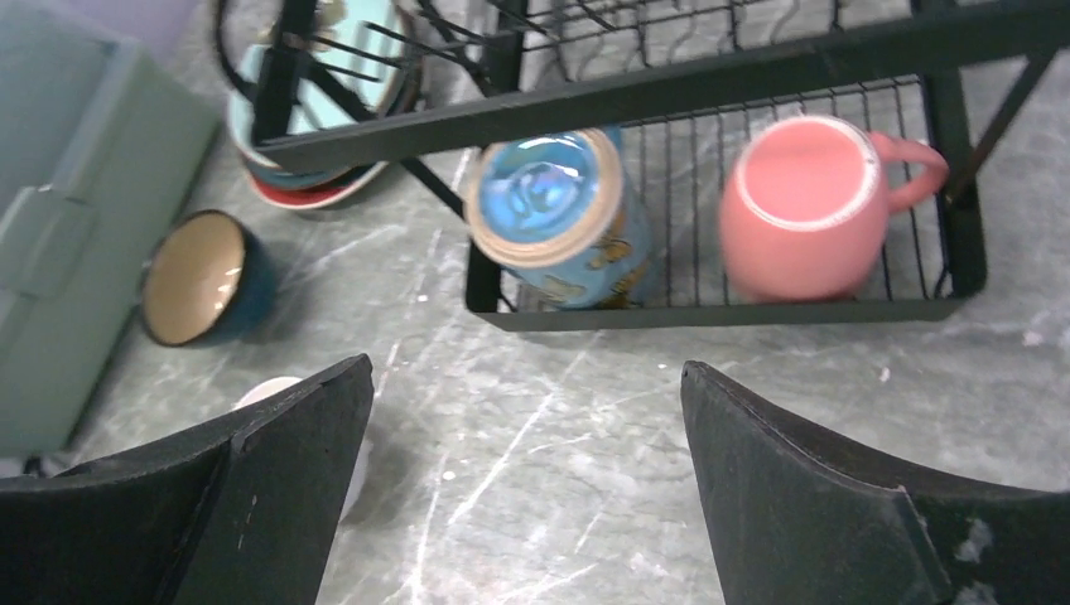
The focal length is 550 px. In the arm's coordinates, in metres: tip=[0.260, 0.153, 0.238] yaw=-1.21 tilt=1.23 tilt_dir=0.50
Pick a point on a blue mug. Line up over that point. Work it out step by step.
Blue mug: at (210, 276)
Spot straight below the gripper: (671, 438)
Offset right in the image ≈ -0.386 m
Offset up in the image ≈ 0.149 m
Image right, in the arm's axes = (cos(yaw), sin(yaw)) = (cos(-1.21), sin(-1.21)) = (0.353, -0.936)
Image up, in the arm's axes = (-sin(yaw), cos(yaw)) = (0.936, 0.353)
Move = offset right × image right + offset up × image up = -0.386 × (0.353, -0.936) + 0.149 × (0.936, 0.353) = (0.003, 0.414) m
Goal = tip + move = (0.260, 0.153) + (0.003, 0.414) = (0.263, 0.567) m
Distance to move = √(0.003² + 0.414²) = 0.414 m
Lined up to begin with (within 0.02 m)? 0.414 ≥ 0.02, so no
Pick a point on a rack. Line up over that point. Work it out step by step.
Rack: at (689, 69)
Spot straight below the gripper: (671, 438)
Offset right in the image ≈ 0.053 m
Offset up in the image ≈ 0.070 m
Image right, in the arm's axes = (cos(yaw), sin(yaw)) = (cos(-1.21), sin(-1.21)) = (0.353, -0.936)
Image up, in the arm's axes = (-sin(yaw), cos(yaw)) = (0.936, 0.353)
Move = offset right × image right + offset up × image up = 0.053 × (0.353, -0.936) + 0.070 × (0.936, 0.353) = (0.084, -0.025) m
Goal = tip + move = (0.260, 0.153) + (0.084, -0.025) = (0.344, 0.128) m
Distance to move = √(0.084² + (-0.025)²) = 0.088 m
Lined up to begin with (within 0.02 m)? 0.088 ≥ 0.02, so no
